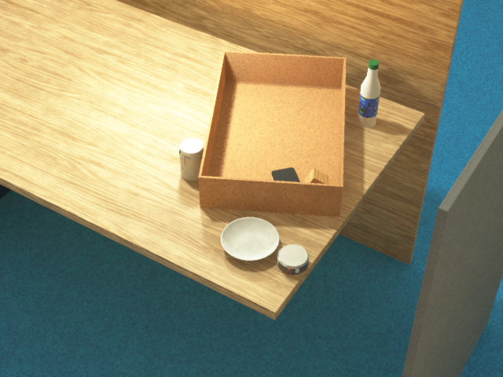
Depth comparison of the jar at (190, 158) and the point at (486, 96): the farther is the point at (486, 96).
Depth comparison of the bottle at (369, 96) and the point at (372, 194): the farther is the point at (372, 194).
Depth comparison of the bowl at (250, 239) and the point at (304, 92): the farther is the point at (304, 92).
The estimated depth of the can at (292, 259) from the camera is two hundred thirty-five centimetres.
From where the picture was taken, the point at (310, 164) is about two hundred sixty-six centimetres away.
